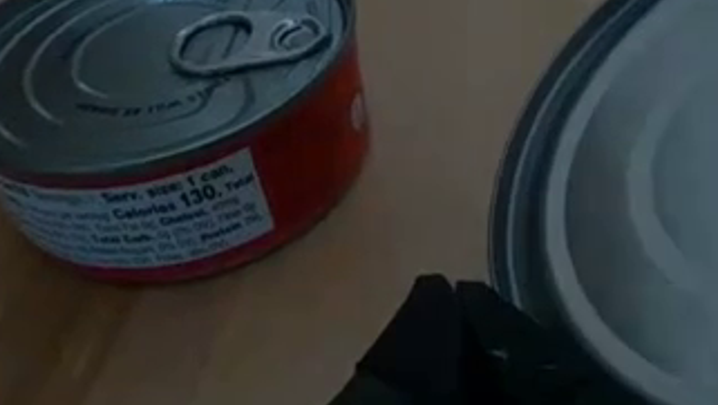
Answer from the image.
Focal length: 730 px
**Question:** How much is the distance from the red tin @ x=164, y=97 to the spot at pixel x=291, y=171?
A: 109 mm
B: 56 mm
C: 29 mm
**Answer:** C

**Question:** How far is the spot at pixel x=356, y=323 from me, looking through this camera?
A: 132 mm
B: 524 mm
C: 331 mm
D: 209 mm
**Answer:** A

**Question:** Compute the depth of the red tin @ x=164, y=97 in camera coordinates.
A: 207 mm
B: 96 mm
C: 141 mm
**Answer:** C

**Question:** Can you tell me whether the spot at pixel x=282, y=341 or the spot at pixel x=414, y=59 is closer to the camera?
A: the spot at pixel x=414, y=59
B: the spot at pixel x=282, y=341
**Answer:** B

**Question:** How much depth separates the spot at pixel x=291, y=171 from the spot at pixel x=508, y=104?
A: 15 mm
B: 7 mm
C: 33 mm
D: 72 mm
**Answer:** C

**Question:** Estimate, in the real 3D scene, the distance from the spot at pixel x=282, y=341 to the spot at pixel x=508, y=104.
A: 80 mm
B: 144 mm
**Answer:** A

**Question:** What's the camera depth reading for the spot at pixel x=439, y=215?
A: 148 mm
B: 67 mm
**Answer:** A

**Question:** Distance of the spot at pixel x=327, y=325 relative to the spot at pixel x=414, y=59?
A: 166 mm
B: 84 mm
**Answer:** B

